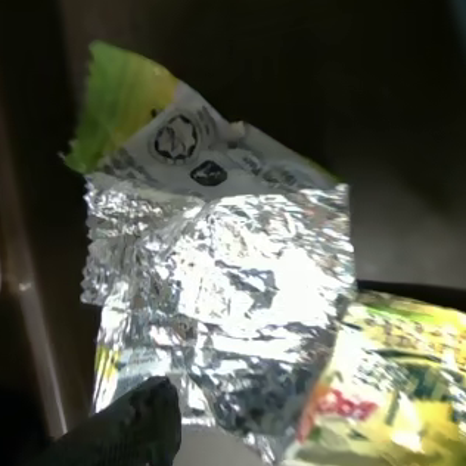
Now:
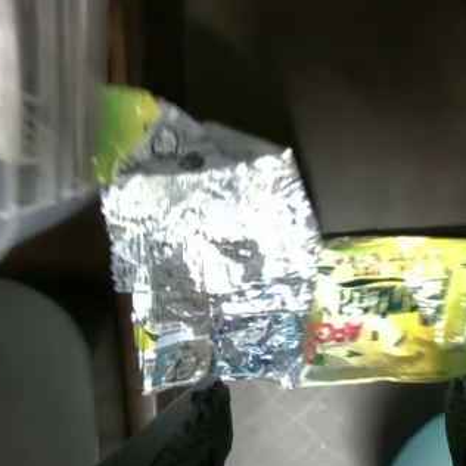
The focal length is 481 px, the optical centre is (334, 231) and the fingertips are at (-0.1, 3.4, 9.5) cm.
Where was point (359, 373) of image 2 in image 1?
[358, 463]
